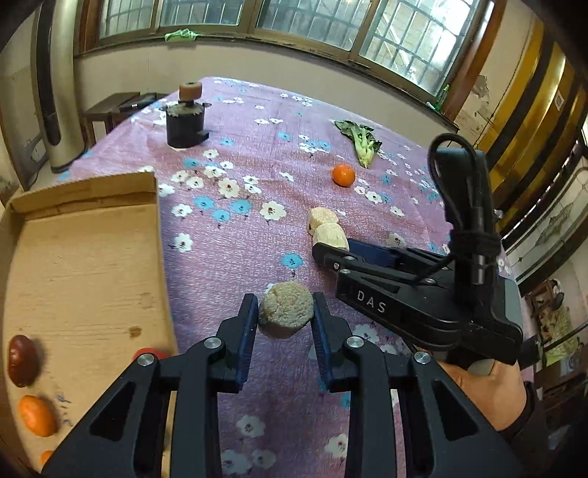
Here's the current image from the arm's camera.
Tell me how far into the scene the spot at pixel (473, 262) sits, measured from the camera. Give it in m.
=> About 0.078 m.
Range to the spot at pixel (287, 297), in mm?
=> Maybe 106 mm.
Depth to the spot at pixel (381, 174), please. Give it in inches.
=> About 14.5 in from the camera.
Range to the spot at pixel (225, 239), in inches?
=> Roughly 8.3 in.
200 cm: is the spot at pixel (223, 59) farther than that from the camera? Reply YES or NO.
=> NO
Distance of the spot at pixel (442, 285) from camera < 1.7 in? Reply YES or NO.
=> NO
